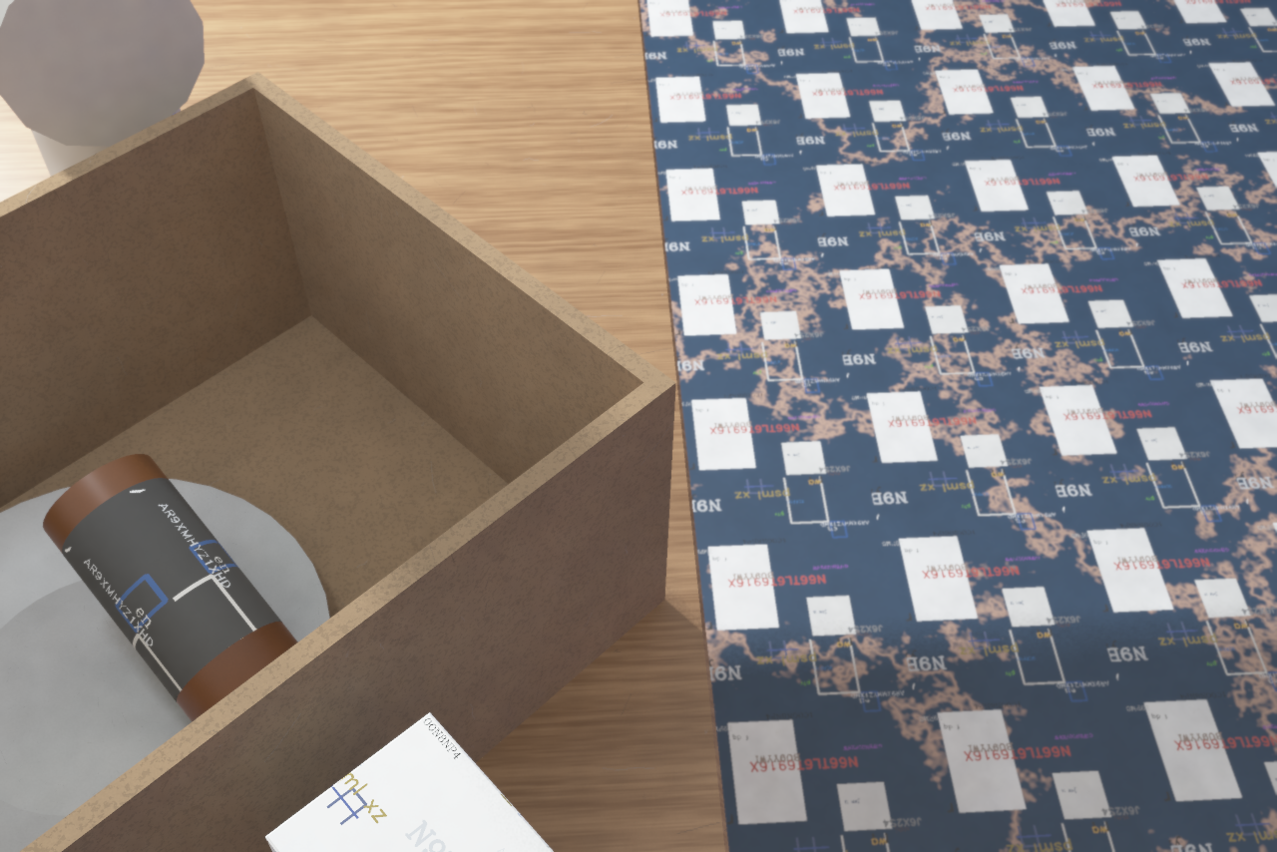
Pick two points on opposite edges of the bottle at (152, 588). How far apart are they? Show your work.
True size ≈ 5.5 cm
Edges: (113, 619), (215, 540)
Size in the image = sqrt((215 - 113)^2 + (619 - 540)^2) = 129 px
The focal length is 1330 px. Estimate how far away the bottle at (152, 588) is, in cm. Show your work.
Distance from the camera = focal length * true size / size in the image = 1330 * 5.5 / 129 = 56.7 cm
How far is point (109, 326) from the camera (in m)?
0.702
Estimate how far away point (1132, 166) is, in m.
1.917
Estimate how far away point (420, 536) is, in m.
0.710
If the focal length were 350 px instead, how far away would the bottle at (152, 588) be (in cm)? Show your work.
Distance from the camera = focal length * true size / size in the image = 350 * 5.5 / 129 = 14.9 cm
